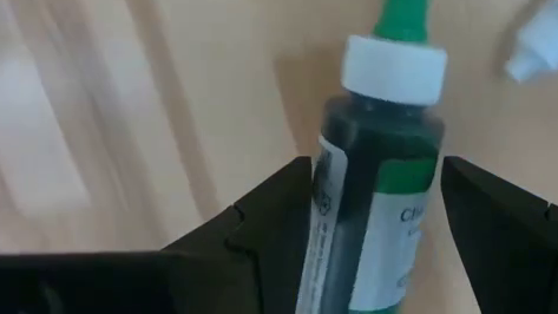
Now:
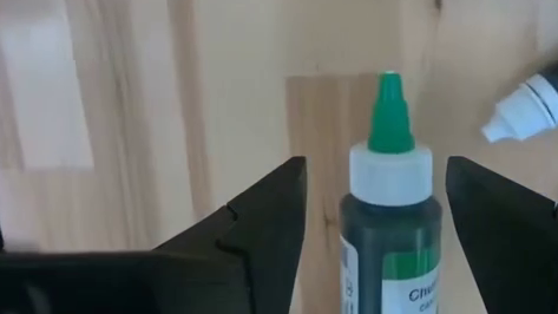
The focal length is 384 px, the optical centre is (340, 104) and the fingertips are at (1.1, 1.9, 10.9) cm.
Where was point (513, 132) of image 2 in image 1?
[543, 61]
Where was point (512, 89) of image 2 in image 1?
[534, 10]
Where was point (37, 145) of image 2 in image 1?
[26, 184]
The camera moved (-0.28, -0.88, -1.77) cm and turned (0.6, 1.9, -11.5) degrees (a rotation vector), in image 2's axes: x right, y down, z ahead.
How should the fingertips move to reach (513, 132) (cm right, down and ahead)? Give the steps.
In image 1: (543, 61)
Lens distortion: small
Corrected for the turn = (543, 61) rotated by (-0.6, -1.9, 11.5) degrees = (531, 105)
Shift in y = 105 - 132 = -27 px
Pixels from centre = 105 - 104 = 1 px
Depth = (focal length * move down - pixels from centre * move ahead) / shift = (384 * (-0.88) - 1 * (-1.77)) / (-27) = (-337.92 - (-1.77)) / (-27) = -336.15 / (-27) = 12.4 cm
Right of the camera = (x - centre x) * depth / focal length = (513 - 340) * 12.4 / 384 = 5.6 cm
Down from the camera = (y - centre y) * depth / focal length = (132 - 104) * 12.4 / 384 = 0.9 cm
Offset = (right, down, depth) - fingertips = (5.6, 0.9, 12.4) - (1.1, 1.9, 10.9) = (4.5, -1.0, 1.5) cm
Would closing now pinch that exact spot? no
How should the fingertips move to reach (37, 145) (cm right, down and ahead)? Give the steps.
In image 1: (26, 184)
Lens distortion: small
Corrected for the turn = (26, 184) rotated by (-0.6, -1.9, 11.5) degrees = (-7, 123)
Shift in x = -7 - 37 = -44 px
Pixels from centre = -7 - 340 = -347 px
Depth = (focal length * move right - pixels from centre * move ahead) / shift = (384 * (-0.28) - (-347) * (-1.77)) / (-44) = (-107.52 - 614.19) / (-44) = -721.71 / (-44) = 16.4 cm
Right of the camera ≈ -13.1 cm
Down from the camera ≈ 1.8 cm
Offset = (right, down, depth) - fingertips = (-13.1, 1.8, 16.4) - (1.1, 1.9, 10.9) = (-14.2, -0.1, 5.5) cm
Would closing now pinch that exact spot? no
